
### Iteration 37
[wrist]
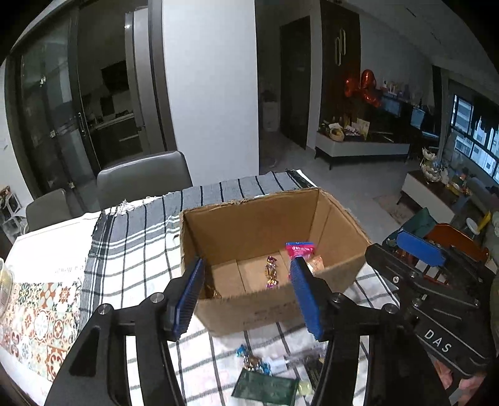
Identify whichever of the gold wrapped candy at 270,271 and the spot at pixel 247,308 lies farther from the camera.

gold wrapped candy at 270,271

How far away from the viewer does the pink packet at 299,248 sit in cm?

35.1

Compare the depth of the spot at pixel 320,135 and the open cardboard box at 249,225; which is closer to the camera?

open cardboard box at 249,225


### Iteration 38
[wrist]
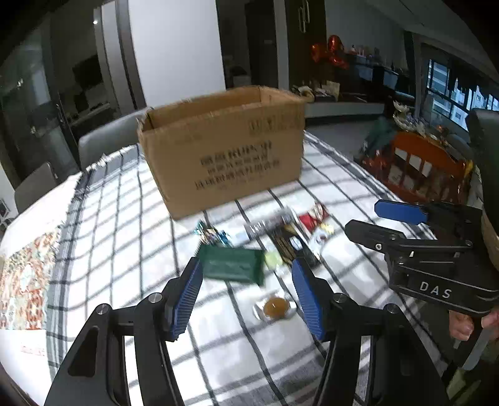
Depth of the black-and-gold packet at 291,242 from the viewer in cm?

24.1

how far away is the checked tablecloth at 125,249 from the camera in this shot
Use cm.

26.4


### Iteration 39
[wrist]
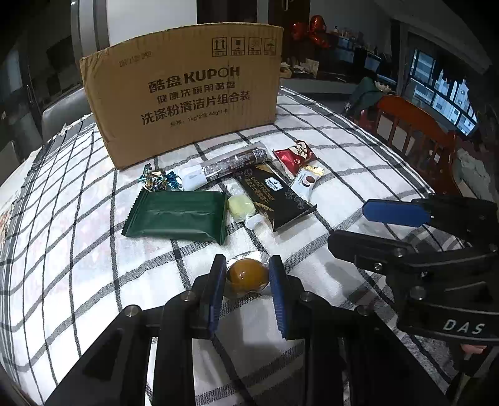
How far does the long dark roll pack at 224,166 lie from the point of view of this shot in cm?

18.0

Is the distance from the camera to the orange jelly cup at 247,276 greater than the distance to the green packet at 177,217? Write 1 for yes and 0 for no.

0

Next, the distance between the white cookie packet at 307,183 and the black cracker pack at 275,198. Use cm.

4.4

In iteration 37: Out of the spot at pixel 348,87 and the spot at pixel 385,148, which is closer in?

spot at pixel 348,87

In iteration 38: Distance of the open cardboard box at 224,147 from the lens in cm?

24.1

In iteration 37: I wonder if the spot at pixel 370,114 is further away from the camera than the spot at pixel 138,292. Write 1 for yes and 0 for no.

1

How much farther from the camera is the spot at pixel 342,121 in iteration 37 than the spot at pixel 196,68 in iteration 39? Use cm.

197.4

